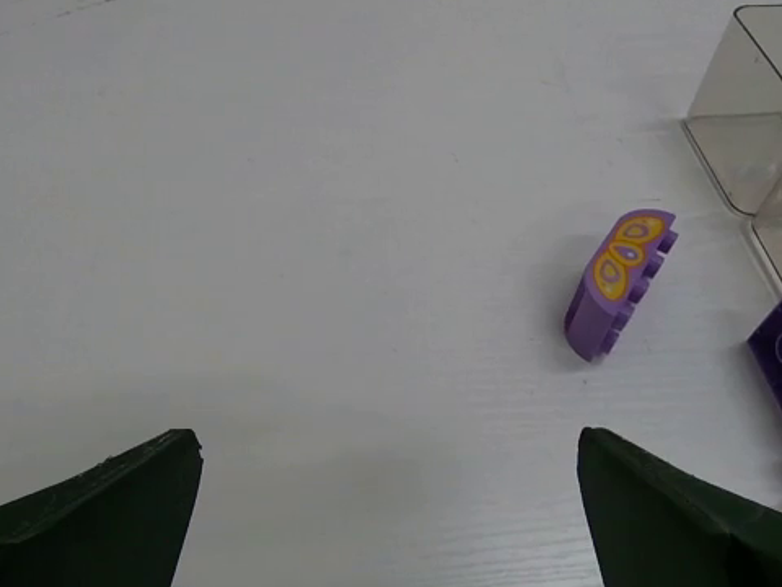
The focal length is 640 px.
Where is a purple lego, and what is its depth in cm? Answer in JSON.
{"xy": [626, 261], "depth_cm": 24.3}
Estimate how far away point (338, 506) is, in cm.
22.0
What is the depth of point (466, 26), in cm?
37.6
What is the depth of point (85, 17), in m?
0.365
